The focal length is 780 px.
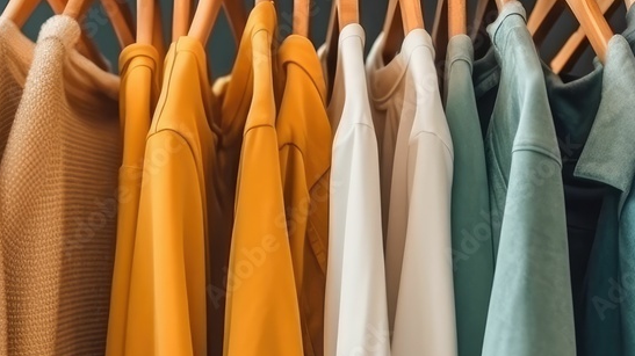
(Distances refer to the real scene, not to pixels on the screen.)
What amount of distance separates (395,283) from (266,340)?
13cm

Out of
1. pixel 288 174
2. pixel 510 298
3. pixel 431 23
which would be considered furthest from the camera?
pixel 431 23

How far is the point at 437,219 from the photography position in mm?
642

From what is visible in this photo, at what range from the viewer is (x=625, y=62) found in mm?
680

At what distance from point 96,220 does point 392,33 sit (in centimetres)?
42

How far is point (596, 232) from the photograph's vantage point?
0.69 metres

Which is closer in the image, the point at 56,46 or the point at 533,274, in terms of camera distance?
the point at 533,274

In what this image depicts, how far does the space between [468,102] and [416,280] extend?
0.17m

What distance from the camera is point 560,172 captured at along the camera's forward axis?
2.04ft

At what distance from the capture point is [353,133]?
670 mm

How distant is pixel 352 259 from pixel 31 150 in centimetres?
28

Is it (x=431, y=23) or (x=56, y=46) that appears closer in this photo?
(x=56, y=46)

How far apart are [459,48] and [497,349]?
30 cm

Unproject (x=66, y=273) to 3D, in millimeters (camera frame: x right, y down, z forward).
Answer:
(-229, 88, 744)

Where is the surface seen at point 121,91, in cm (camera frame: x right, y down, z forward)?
(-18, -8, 75)

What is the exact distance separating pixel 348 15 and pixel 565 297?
36 cm

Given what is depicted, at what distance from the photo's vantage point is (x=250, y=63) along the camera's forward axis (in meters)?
0.78

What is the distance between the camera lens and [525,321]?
576 mm

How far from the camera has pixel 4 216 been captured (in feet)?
2.18

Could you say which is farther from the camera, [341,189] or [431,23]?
[431,23]

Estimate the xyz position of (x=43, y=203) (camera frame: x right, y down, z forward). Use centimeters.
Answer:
(-23, 2, 68)

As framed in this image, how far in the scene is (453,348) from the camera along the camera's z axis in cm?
63

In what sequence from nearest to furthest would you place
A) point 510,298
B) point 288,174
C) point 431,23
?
point 510,298 < point 288,174 < point 431,23
